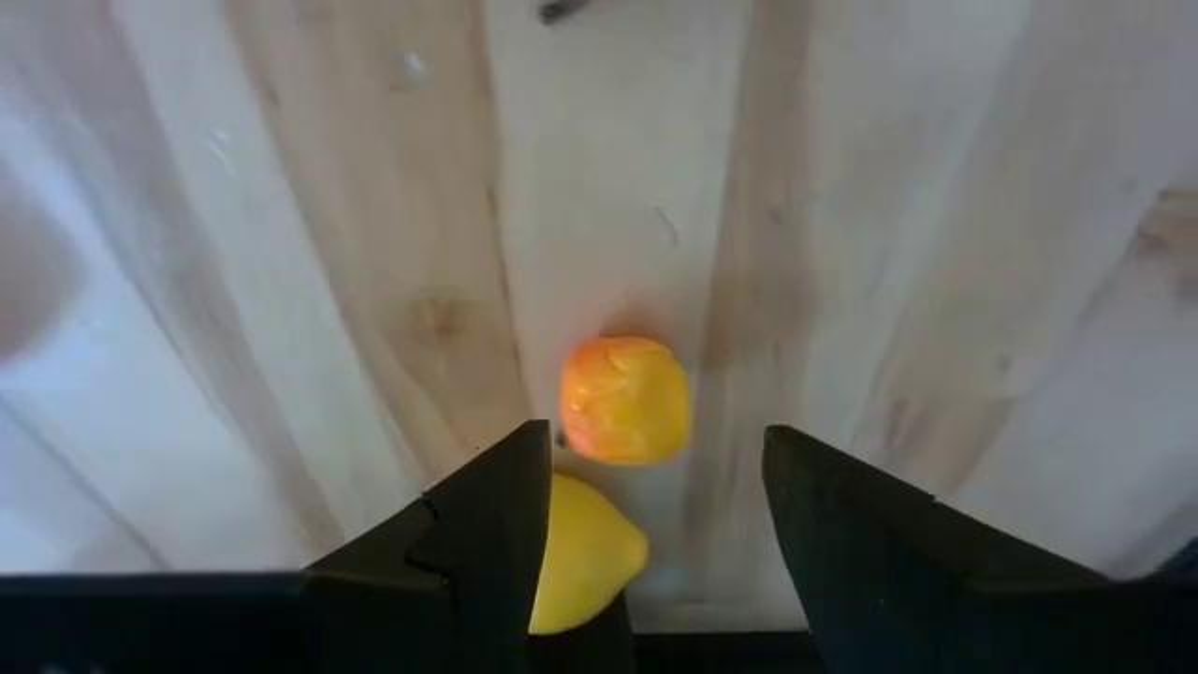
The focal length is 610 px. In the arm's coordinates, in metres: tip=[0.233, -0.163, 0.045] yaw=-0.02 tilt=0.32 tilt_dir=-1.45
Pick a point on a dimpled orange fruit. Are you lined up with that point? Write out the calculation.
Dimpled orange fruit: pixel (624, 397)
Spot straight below the gripper: (644, 348)
Offset right in the image ≈ -0.005 m
Offset up in the image ≈ -0.006 m
Image right, in the arm's axes = (cos(yaw), sin(yaw)) = (cos(-0.02), sin(-0.02)) = (1.000, -0.020)
Image up, in the arm's axes = (-sin(yaw), cos(yaw)) = (0.020, 1.000)
Move = offset right × image right + offset up × image up = -0.005 × (1.000, -0.020) + (-0.006) × (0.020, 1.000) = (-0.005, -0.006) m
New position = tip + move = (0.233, -0.163) + (-0.005, -0.006) = (0.228, -0.169) m
Distance to move = √((-0.005)² + (-0.006)²) = 0.008 m
Lined up (within 0.02 m)? 0.008 < 0.02, so yes
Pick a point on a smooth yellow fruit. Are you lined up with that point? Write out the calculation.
Smooth yellow fruit: pixel (584, 555)
Spot straight below the gripper: (644, 348)
Offset right in the image ≈ -0.015 m
Offset up in the image ≈ -0.065 m
Image right, in the arm's axes = (cos(yaw), sin(yaw)) = (cos(-0.02), sin(-0.02)) = (1.000, -0.020)
Image up, in the arm's axes = (-sin(yaw), cos(yaw)) = (0.020, 1.000)
Move = offset right × image right + offset up × image up = -0.015 × (1.000, -0.020) + (-0.065) × (0.020, 1.000) = (-0.016, -0.065) m
New position = tip + move = (0.233, -0.163) + (-0.016, -0.065) = (0.217, -0.228) m
Distance to move = √((-0.016)² + (-0.065)²) = 0.067 m
Lined up (within 0.02 m)? 0.067 ≥ 0.02, so no
